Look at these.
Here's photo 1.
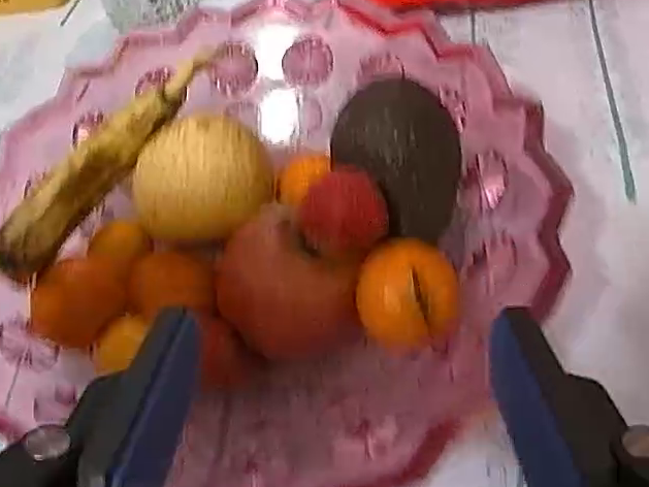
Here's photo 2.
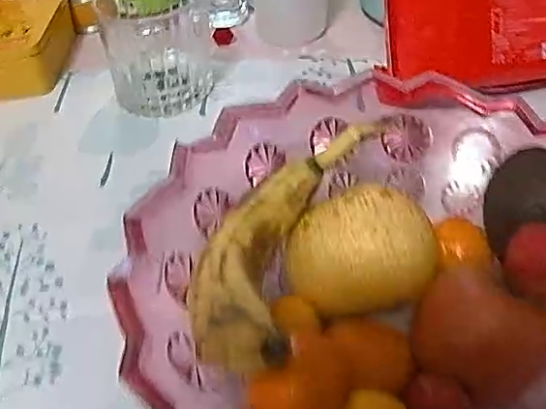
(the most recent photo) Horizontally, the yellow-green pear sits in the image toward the right.
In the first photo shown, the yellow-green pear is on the left.
